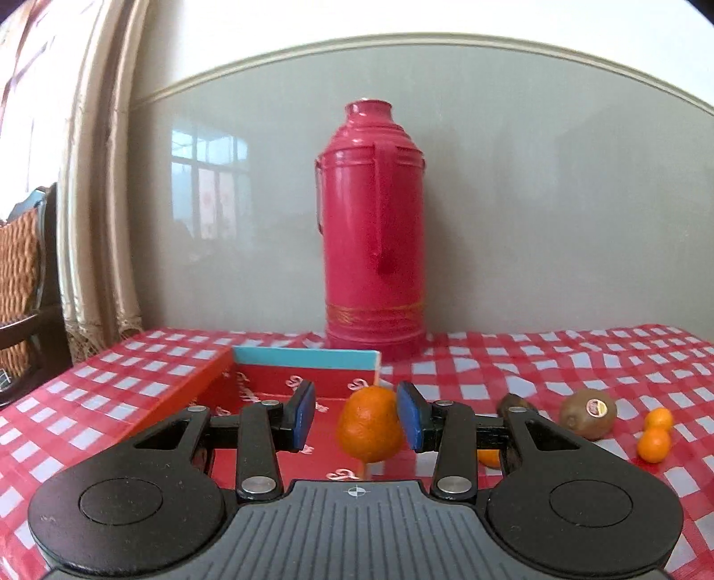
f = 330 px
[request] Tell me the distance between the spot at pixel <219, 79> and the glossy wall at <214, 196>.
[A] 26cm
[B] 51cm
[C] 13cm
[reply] A
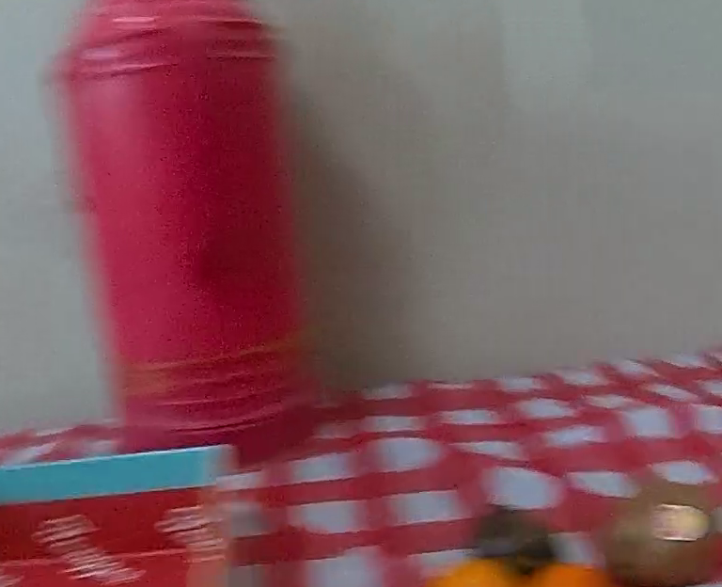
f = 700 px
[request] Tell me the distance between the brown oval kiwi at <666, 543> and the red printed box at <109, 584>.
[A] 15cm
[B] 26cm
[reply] B
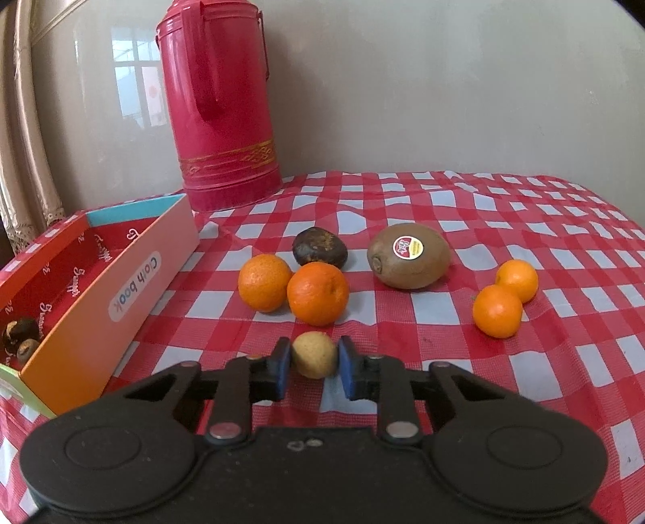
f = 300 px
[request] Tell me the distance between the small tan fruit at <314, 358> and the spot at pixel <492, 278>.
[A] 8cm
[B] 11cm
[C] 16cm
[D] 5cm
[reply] C
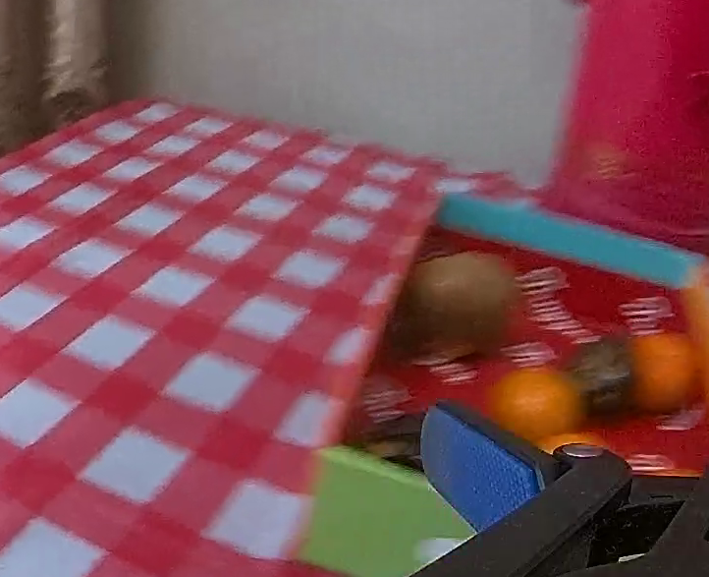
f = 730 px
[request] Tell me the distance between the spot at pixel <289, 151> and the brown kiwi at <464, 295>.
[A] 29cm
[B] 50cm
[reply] A
